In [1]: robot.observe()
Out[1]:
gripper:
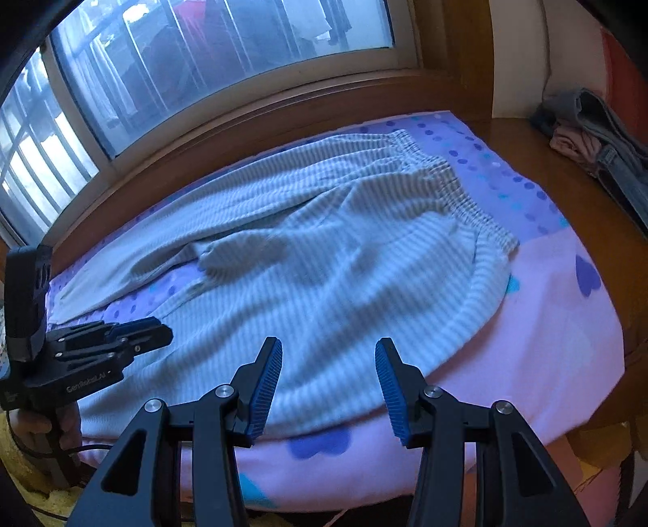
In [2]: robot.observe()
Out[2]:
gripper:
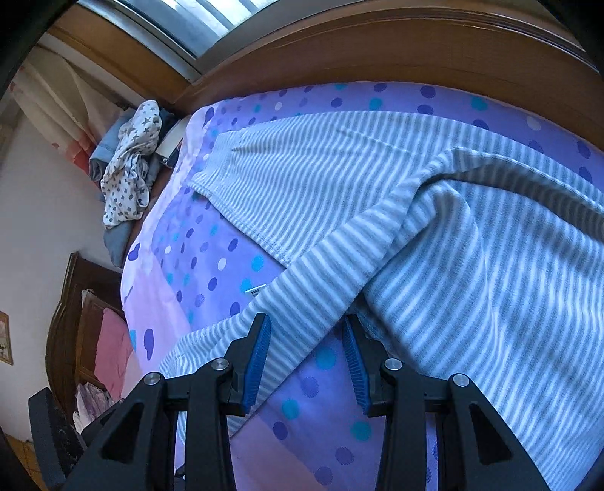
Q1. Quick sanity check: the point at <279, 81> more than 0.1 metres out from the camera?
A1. yes

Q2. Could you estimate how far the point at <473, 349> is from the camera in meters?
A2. about 0.079 metres

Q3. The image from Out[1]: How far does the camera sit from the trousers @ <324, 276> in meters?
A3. about 0.205 metres

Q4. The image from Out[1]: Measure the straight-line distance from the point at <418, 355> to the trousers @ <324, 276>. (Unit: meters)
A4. about 0.097 metres

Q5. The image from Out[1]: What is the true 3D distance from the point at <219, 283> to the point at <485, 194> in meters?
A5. about 0.308 metres

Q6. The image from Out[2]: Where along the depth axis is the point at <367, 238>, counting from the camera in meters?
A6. about 0.113 metres

